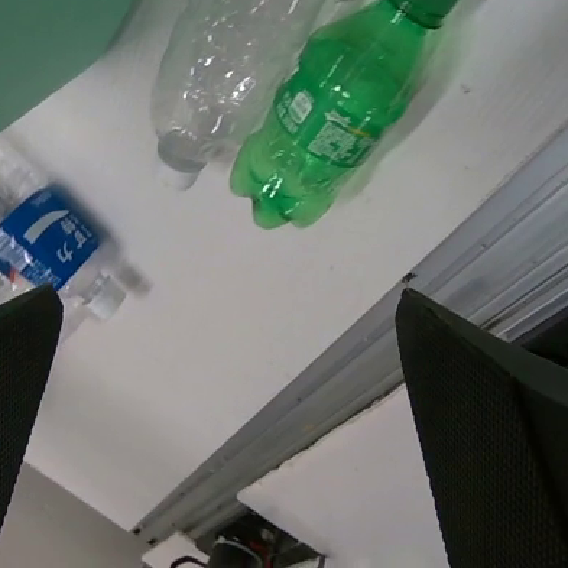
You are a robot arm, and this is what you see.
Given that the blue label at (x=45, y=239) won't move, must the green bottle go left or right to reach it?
Left.
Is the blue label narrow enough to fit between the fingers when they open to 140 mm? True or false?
True.
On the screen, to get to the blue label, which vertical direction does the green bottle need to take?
Down.
